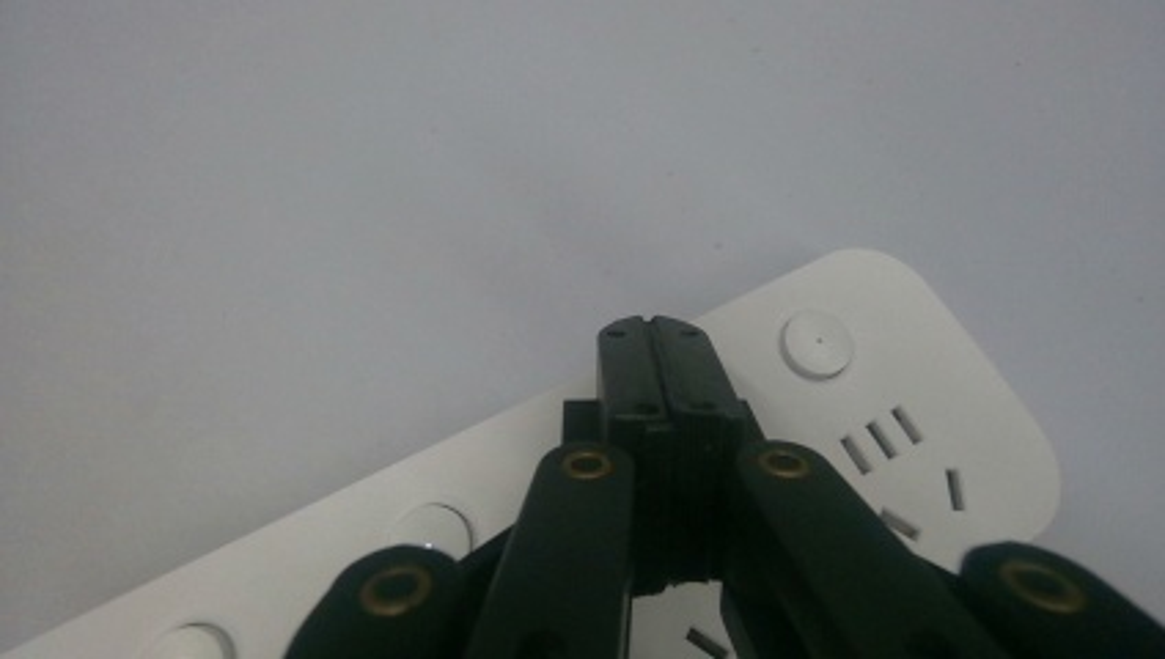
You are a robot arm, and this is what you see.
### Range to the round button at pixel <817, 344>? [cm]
It's about 12.3 cm away.

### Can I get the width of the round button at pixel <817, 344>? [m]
0.015 m wide.

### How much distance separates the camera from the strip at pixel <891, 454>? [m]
Maybe 0.115 m.

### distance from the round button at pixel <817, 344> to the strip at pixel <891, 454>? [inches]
Around 1.0 in.

